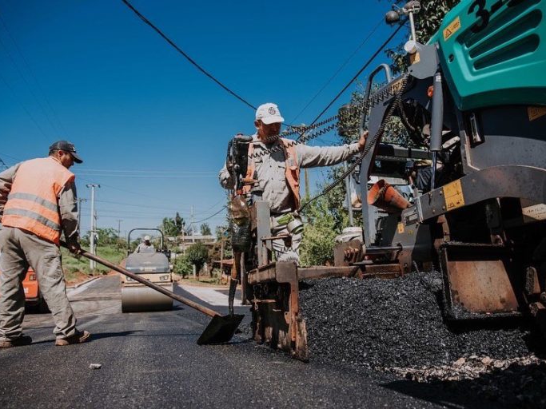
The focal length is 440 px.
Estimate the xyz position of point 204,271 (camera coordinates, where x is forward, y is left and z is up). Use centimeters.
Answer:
(3847, 608, -590)

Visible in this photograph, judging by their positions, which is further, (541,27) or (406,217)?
(406,217)

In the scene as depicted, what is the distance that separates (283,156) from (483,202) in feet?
5.76

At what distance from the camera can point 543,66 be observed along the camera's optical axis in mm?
2134

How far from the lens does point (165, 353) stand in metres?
3.39

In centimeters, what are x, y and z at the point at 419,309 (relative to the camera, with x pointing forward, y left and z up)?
(304, -101, -73)

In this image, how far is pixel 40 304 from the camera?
10553 mm

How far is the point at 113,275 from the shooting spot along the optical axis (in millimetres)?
43131

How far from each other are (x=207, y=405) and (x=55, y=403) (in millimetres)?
737

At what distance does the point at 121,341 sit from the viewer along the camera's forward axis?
416 cm

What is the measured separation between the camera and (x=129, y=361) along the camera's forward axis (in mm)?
3088

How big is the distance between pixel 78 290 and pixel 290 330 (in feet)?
70.6

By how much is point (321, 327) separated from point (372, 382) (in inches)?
37.0

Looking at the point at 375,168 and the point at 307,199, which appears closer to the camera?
the point at 375,168

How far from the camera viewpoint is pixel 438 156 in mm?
3458

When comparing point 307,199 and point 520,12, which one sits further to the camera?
point 307,199

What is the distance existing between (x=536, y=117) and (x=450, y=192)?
766 mm

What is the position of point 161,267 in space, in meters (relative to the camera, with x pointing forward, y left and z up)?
(9.84, 2.54, -1.42)

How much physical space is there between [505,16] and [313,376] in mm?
2240

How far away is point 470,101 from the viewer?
2.74 metres

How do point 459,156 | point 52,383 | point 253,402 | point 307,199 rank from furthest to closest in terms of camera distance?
point 307,199 > point 459,156 > point 52,383 > point 253,402

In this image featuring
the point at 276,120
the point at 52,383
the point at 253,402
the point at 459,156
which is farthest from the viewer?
the point at 276,120

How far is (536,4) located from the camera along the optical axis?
2.14 m
